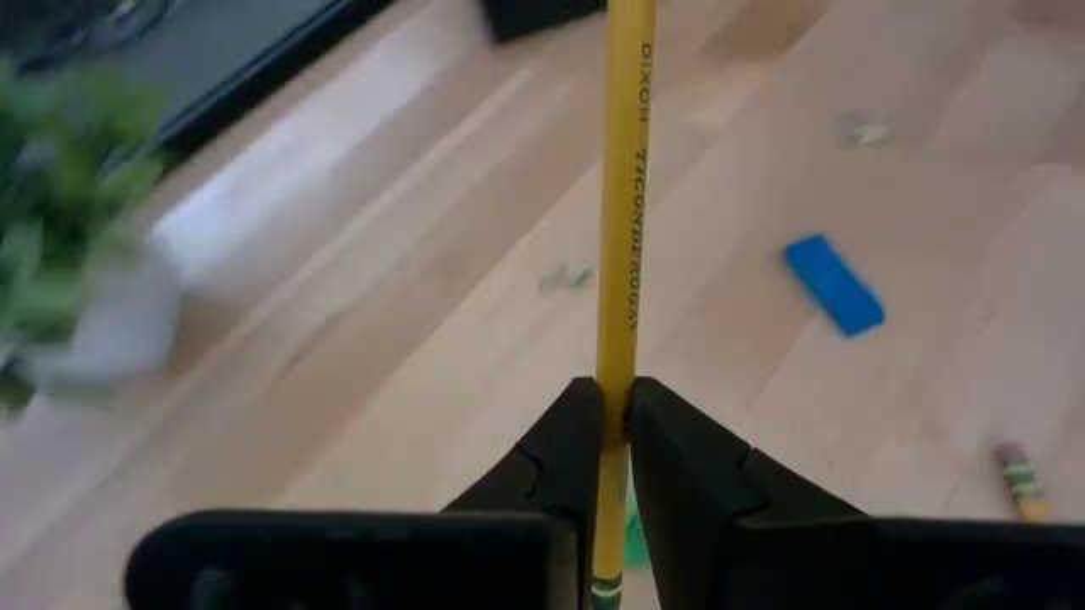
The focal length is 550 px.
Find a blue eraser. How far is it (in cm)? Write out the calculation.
Position in the image: (834, 287)
Edges: (798, 241), (870, 328)
Size in the image = √((870 − 798)² + (328 − 241)²) = 113 px
Real size ≈ 5.3 cm
Distance from the camera = focal length × real size / size in the image = 550 × 5.3 / 113 = 25.8 cm
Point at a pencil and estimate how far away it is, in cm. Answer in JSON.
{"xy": [626, 204], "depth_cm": 9.2}
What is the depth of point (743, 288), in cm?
26.5
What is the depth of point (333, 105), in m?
0.376
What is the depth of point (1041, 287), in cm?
24.6
